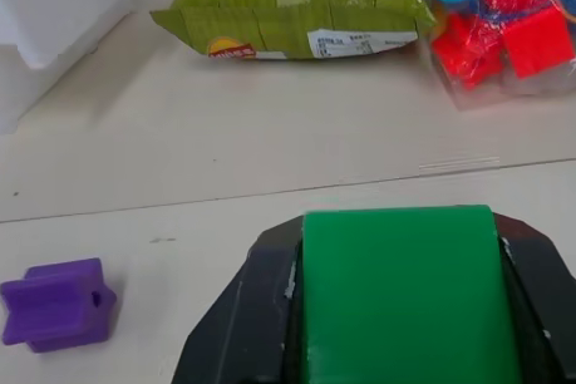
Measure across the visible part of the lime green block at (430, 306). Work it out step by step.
True size ≈ 2.9 cm
Endpoints: (304, 309), (507, 305)
Size in pixels = √((507 - 304)² + (309 - 305)²) = 203 px
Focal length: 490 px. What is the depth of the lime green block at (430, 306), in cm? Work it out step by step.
Depth = focal length × true size / size in pixels = 490 × 2.9 / 203 = 7.0 cm
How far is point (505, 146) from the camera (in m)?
0.244
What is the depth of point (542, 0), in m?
0.250
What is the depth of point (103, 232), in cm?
23.1
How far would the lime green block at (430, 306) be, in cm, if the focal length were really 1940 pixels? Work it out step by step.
Depth = focal length × true size / size in pixels = 1940 × 2.9 / 203 = 27.7 cm
